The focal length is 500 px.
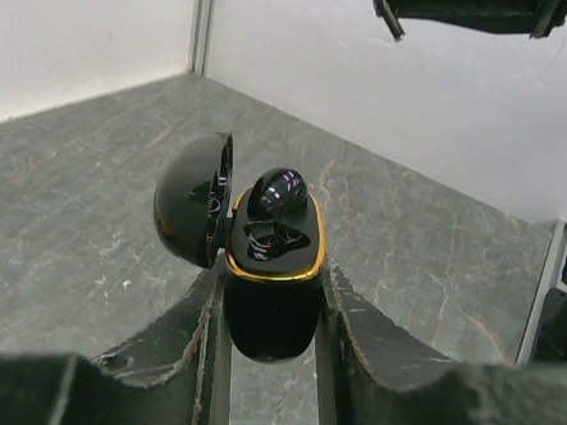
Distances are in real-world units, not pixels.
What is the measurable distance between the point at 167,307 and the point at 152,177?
0.231 meters

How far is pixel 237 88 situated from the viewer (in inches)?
39.32

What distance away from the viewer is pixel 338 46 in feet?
2.802

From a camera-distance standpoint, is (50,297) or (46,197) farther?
(46,197)

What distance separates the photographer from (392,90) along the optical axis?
0.832 metres

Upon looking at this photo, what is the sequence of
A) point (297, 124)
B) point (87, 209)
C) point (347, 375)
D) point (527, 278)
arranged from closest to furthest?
point (347, 375), point (87, 209), point (527, 278), point (297, 124)

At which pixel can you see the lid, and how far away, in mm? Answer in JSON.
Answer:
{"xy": [193, 201], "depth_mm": 105}

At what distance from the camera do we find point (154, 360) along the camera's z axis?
0.254ft

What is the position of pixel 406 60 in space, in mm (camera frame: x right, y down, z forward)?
(198, -245, 803)

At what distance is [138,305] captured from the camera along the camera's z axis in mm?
471

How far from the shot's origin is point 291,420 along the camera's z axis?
1.328ft

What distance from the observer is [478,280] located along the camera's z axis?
2.004ft

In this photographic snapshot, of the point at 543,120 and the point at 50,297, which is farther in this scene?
the point at 543,120

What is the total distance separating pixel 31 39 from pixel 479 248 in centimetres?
68.9

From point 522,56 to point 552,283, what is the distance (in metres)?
0.324

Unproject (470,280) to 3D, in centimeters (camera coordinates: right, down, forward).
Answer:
(22.7, 8.3, 60.8)

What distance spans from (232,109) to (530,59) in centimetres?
47.6

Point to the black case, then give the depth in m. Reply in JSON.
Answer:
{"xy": [274, 286], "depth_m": 0.112}

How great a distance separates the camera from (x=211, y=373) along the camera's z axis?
85 mm
